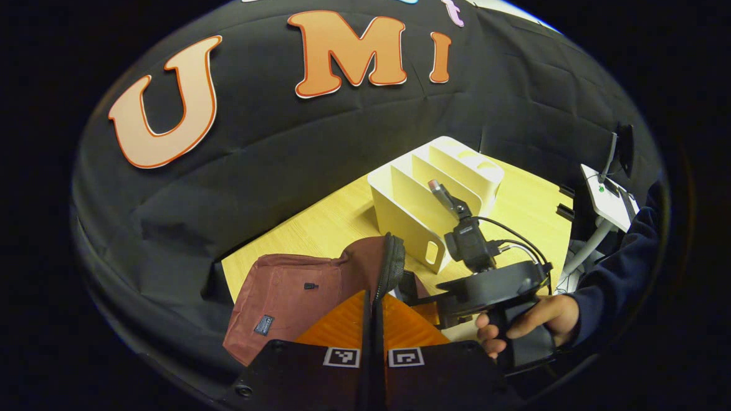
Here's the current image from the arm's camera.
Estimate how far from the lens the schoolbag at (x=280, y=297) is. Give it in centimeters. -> 32.5
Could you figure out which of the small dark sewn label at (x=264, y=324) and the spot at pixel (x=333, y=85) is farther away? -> spot at pixel (x=333, y=85)
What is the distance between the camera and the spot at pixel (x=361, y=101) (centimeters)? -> 50.2
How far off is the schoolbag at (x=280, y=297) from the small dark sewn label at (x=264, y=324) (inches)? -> 2.9
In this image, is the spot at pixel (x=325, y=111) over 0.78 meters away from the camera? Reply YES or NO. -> NO
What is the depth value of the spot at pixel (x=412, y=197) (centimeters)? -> 48.9
